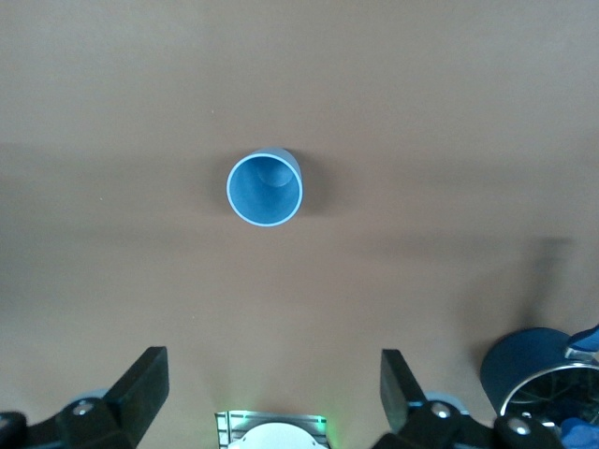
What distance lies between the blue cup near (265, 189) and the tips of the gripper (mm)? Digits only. 327
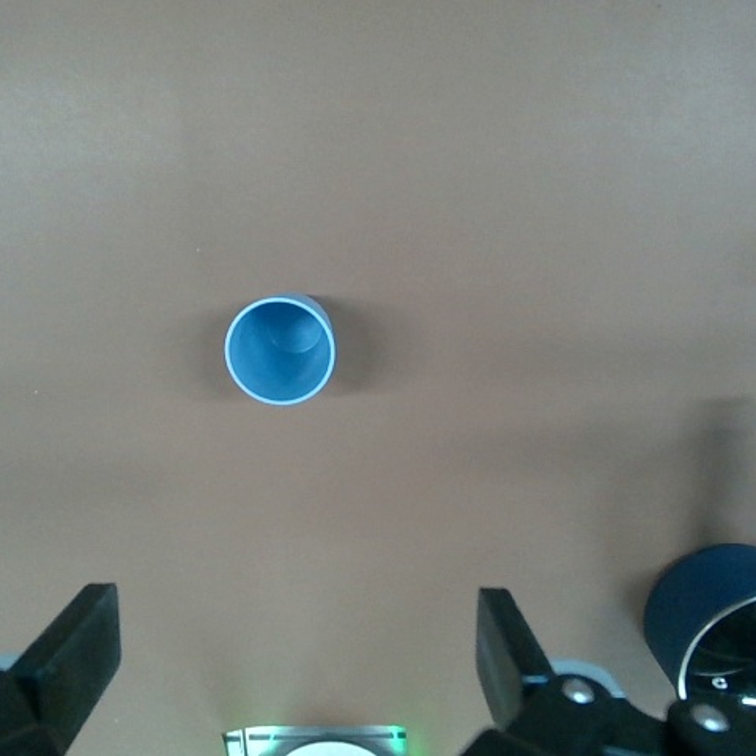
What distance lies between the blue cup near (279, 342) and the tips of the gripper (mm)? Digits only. 386
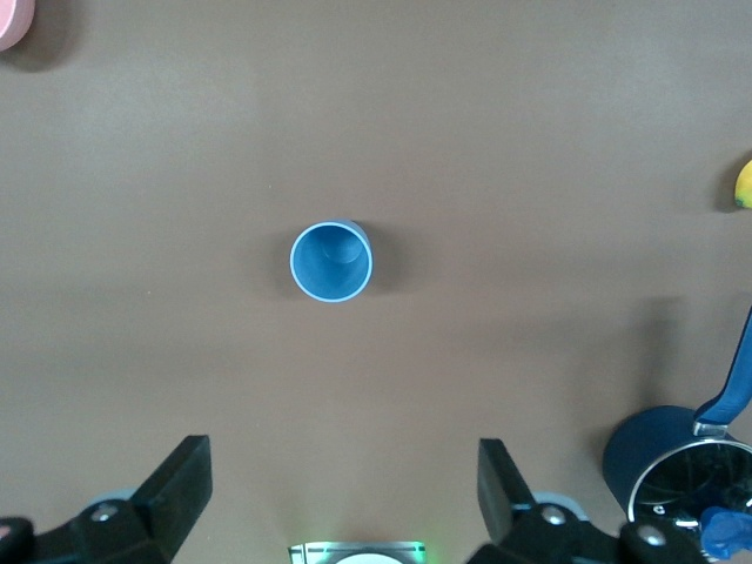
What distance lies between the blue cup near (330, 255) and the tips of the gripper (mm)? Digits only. 387
